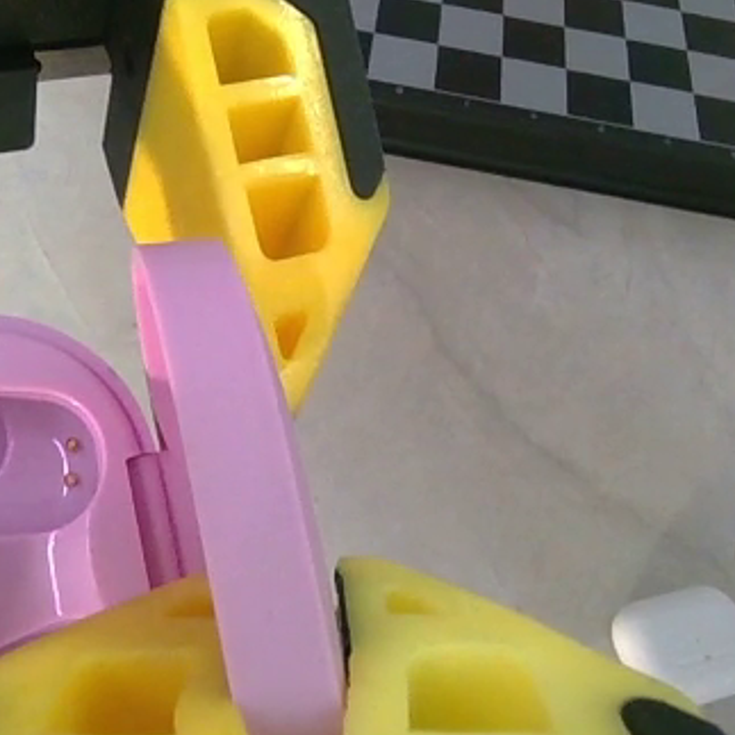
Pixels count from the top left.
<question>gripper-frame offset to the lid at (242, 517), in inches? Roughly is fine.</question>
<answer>Approximately 0 in left, 1 in up and 1 in back.</answer>
